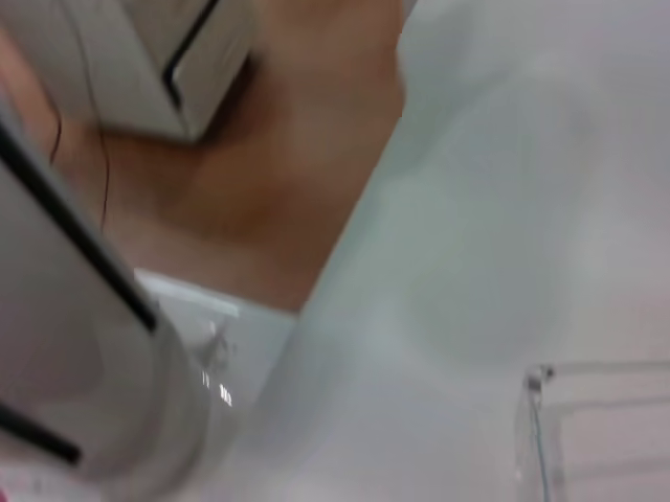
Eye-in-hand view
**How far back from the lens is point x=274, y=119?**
53.7in

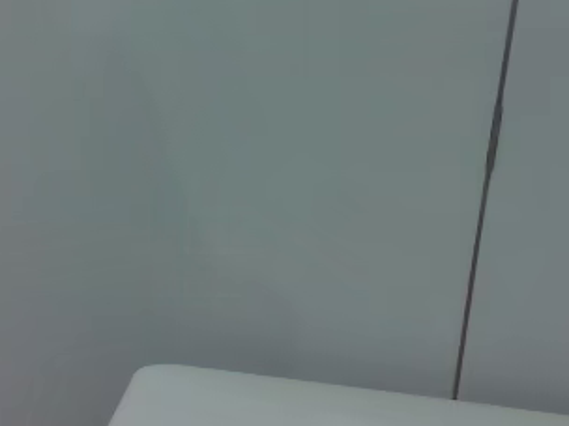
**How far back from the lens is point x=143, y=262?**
32.0in

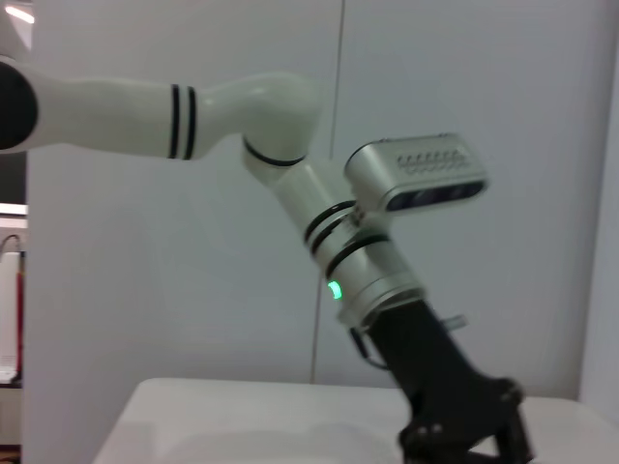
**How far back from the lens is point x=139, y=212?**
30.4in

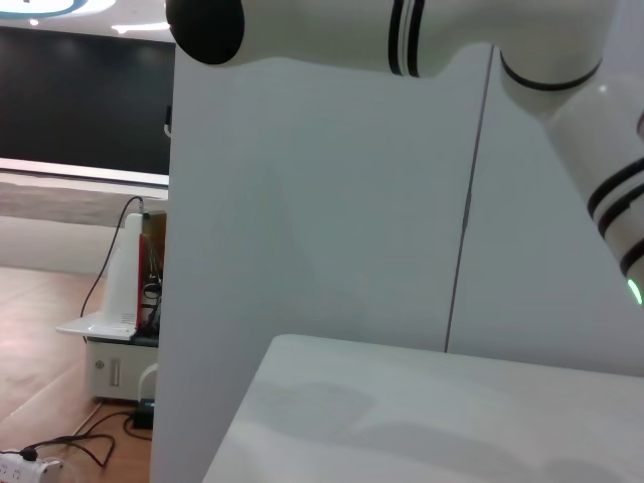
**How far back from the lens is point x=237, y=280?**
32.2in

